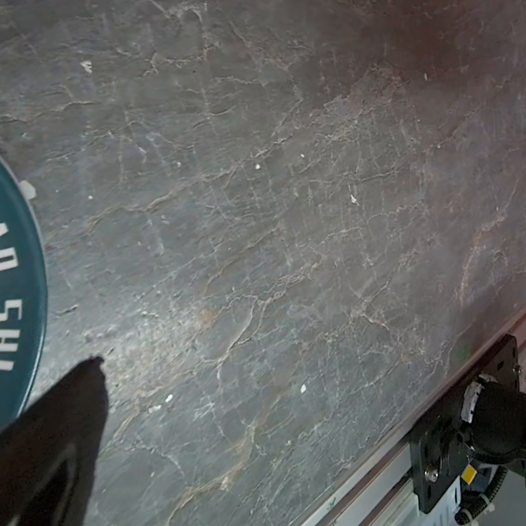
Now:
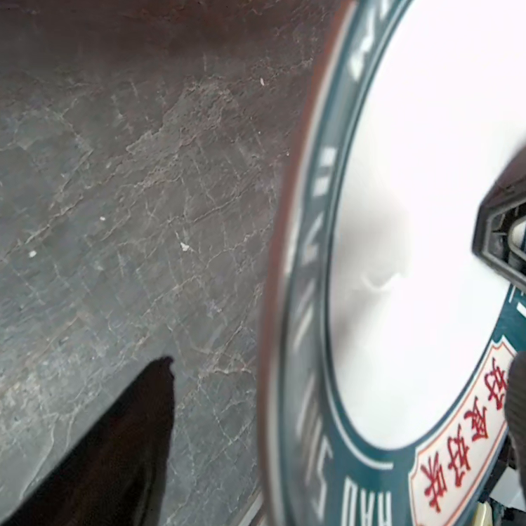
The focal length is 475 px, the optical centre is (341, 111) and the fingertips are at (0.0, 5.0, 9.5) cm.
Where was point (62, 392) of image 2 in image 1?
[261, 282]
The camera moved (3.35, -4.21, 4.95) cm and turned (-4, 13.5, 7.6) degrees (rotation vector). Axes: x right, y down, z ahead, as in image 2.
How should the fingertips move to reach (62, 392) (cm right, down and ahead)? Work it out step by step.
Same point in image 1: (261, 282)
Lens distortion: small
With the camera's turn undone = (261, 282) rotated by (4, -13.5, -7.6) degrees = (166, 272)
Shift in y = 272 − 392 = -120 px
Pixels from centre = 272 − 111 = 161 px
Depth = (focal length × move down − pixels from centre × move ahead) ÷ shift = (475 × (-4.21) − 161 × 4.95) ÷ (-120) = (-1999.75 − 796.95) ÷ (-120) = -2796.7 ÷ (-120) = 23.3 cm
Right of the camera ≈ -13.7 cm
Down from the camera ≈ 13.0 cm
From the fingertips = (right, down, depth) − fingertips = (-13.7, 13.0, 23.3) − (0.0, 5.0, 9.5) = (-13.7, 8.0, 13.8) cm
Would the fingertips close on that exact spot? no
